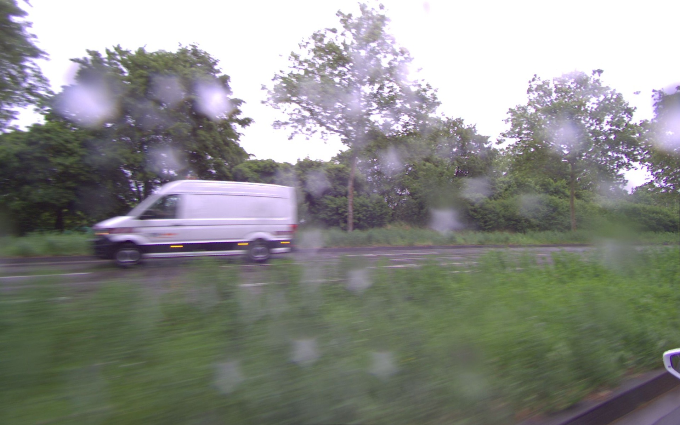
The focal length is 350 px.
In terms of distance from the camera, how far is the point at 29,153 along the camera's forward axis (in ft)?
58.8

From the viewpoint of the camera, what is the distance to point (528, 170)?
25764 mm

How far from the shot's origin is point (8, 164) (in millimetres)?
17796

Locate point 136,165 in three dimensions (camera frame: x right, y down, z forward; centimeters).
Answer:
(-1218, -280, 2059)

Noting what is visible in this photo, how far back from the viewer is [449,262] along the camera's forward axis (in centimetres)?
640

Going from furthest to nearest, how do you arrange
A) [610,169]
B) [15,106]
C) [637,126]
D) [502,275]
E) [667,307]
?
[610,169]
[637,126]
[15,106]
[502,275]
[667,307]

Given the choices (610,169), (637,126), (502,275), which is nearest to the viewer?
(502,275)

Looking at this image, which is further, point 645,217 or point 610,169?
point 645,217

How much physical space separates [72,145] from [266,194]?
45.9 ft

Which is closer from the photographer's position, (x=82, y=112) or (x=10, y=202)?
(x=10, y=202)

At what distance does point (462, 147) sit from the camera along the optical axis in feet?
127

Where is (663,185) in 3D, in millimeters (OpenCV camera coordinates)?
(27659, -2423, 30027)

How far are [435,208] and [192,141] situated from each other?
58.9 feet

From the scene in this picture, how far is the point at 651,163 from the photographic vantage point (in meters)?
30.8

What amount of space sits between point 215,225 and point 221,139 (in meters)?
16.7

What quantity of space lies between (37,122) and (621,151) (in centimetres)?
3356

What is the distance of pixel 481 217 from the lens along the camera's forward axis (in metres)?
29.2

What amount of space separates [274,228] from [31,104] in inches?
545

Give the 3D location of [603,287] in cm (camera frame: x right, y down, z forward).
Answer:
(422, 112, 564)

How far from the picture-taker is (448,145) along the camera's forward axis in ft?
136

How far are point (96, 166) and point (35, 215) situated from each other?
883 cm

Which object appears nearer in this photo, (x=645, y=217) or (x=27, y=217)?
(x=27, y=217)

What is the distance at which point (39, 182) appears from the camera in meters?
17.8
